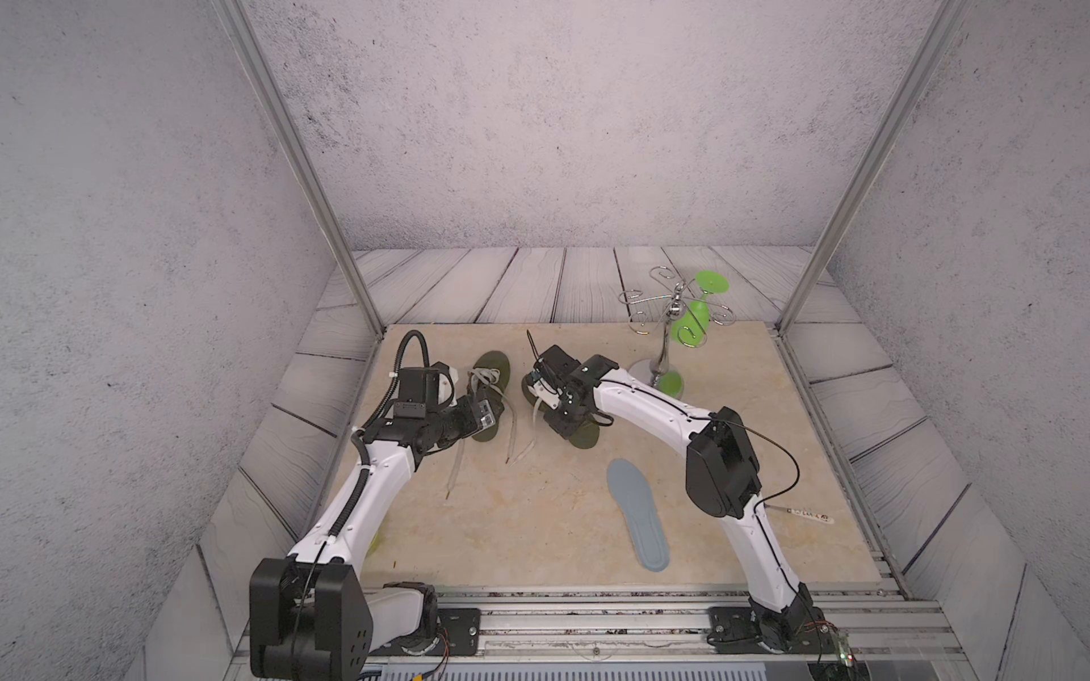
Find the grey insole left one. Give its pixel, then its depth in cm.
(633, 493), 92.2 cm
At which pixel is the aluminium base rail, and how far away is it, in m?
(575, 626), 0.761 m
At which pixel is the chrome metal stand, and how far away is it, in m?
(669, 300), 0.883 m
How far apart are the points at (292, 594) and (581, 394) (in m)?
0.44
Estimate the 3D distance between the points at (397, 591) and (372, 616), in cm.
18.8
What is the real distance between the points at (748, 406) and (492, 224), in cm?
76.8
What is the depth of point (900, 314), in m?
0.85
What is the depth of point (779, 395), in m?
1.08
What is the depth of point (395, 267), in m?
1.12
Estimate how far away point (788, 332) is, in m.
1.26
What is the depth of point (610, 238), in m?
1.07
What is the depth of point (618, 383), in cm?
66.2
